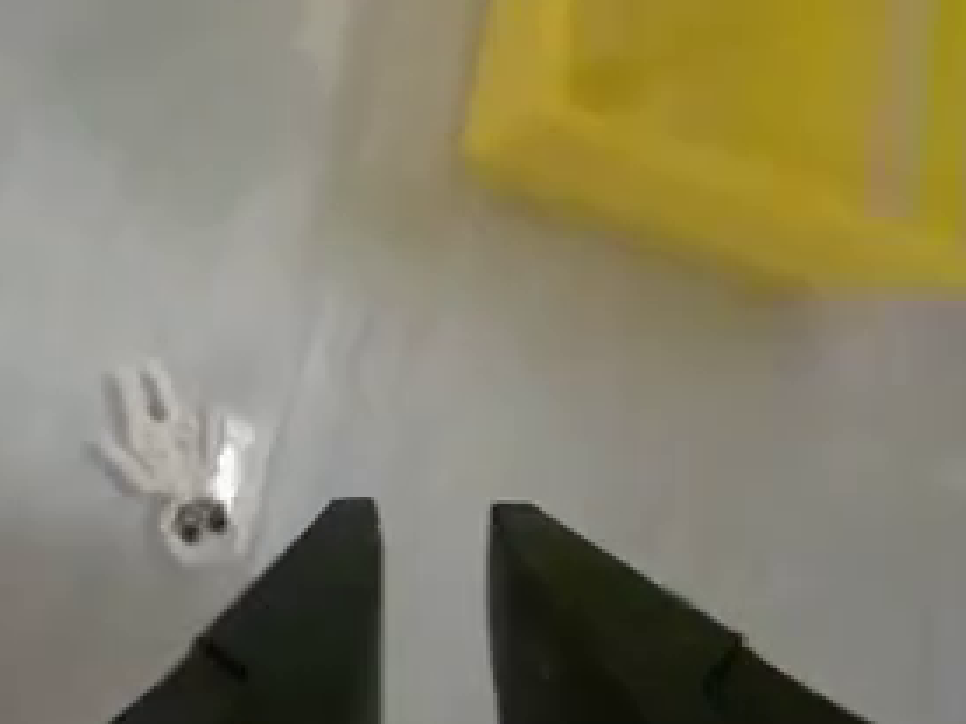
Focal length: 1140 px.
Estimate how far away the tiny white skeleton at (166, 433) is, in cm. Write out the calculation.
Physical size: about 3.2 cm
Opposite edges: (120, 371), (233, 523)
Size in pixels = sqrt((233 - 120)^2 + (523 - 371)^2) = 189 px
Distance from the camera = focal length * physical size / size in pixels = 1140 * 3.2 / 189 = 19.3 cm
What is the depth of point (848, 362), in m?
0.244
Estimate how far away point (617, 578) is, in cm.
8.7
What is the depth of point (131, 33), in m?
0.201
